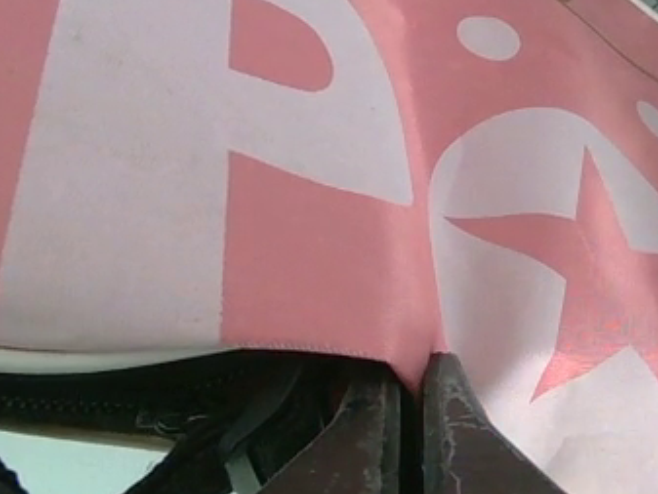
> distance camera the spot at (559,155)
20.0 cm
> Report the depth value at the spot at (207,409).
13.0 cm
> So how far away from us is the spot at (621,344) in this picture?
18.9 cm
> Give me the range from the camera to the spot at (186,276).
13.7 cm
> What's the distance to the spot at (452,321) from the camera position?
16.0 cm
> For the spot at (592,332) and the spot at (248,207), which is farther from the camera?
the spot at (592,332)
> How much distance lies between the spot at (248,207) and the spot at (186,276), point to point?
1.8 cm
> Could you tell me how far apart the spot at (621,344) and the spot at (592,332) really are?
1.0 cm
